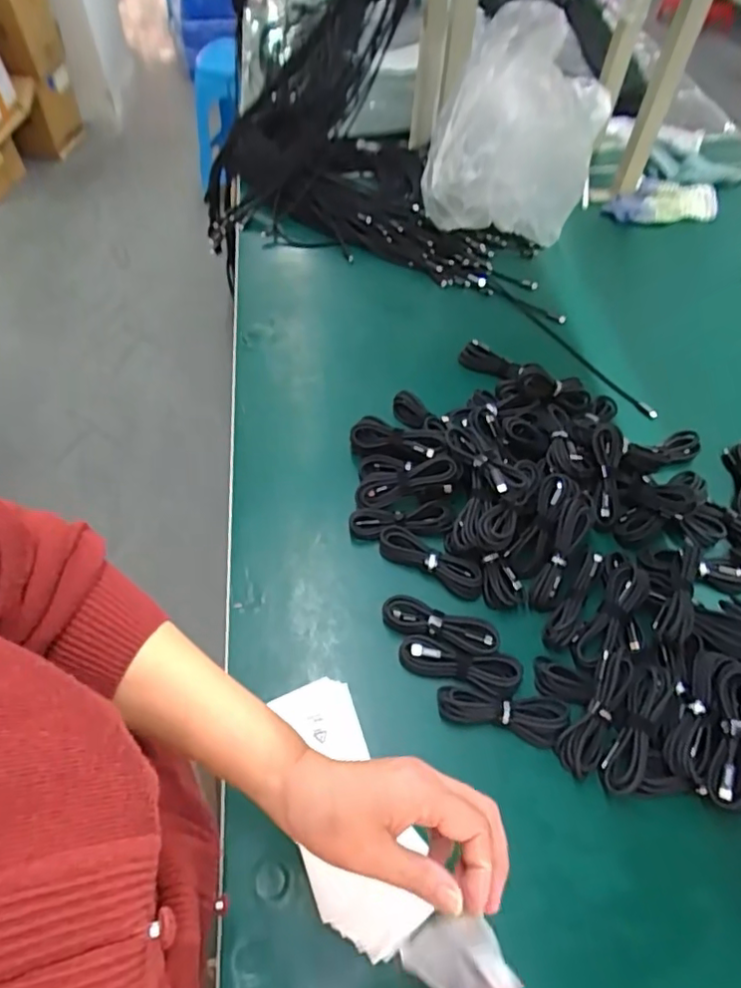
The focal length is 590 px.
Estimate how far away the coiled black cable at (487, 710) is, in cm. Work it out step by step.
Edges: (437, 691), (567, 727)
Real size ≈ 11.8 cm
Apparent size = √((567 - 437)² + (727 - 691)²) = 135 px
Distance = focal length × real size / apparent size = 590 × 11.8 / 135 = 51.6 cm
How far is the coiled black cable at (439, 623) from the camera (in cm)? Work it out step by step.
Edges: (382, 608), (499, 645)
Real size ≈ 11.6 cm
Apparent size = √((499 - 382)² + (645 - 608)²) = 123 px
Distance = focal length × real size / apparent size = 590 × 11.6 / 123 = 55.6 cm
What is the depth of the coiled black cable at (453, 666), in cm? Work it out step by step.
Edges: (399, 654), (522, 680)
Real size ≈ 11.6 cm
Apparent size = √((522 - 399)² + (680 - 654)²) = 126 px
Distance = focal length × real size / apparent size = 590 × 11.6 / 126 = 54.3 cm
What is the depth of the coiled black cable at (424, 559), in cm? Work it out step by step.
Edges: (379, 537), (481, 588)
Real size ≈ 11.6 cm
Apparent size = √((481 - 379)² + (588 - 537)²) = 114 px
Distance = focal length × real size / apparent size = 590 × 11.6 / 114 = 60.0 cm
